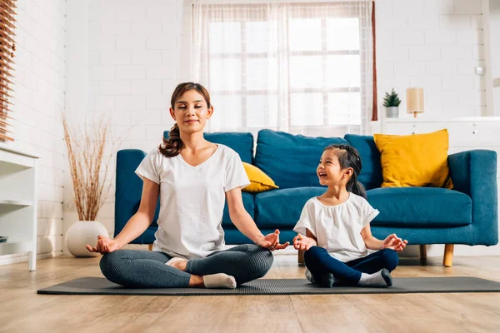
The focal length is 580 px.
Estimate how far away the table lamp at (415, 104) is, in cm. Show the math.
Endpoints: (415, 87), (415, 117)
Real span ≈ 25.5 cm
Apparent span = 117 − 87 = 30 px
Distance = focal length × real span ÷ apparent span = 580 × 25.5 ÷ 30 = 493.0 cm
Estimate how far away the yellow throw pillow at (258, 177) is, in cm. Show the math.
Endpoints: (242, 188), (278, 188)
Real span ≈ 22.1 cm
Apparent span = 278 − 242 = 36 px
Distance = focal length × real span ÷ apparent span = 580 × 22.1 ÷ 36 = 356.1 cm
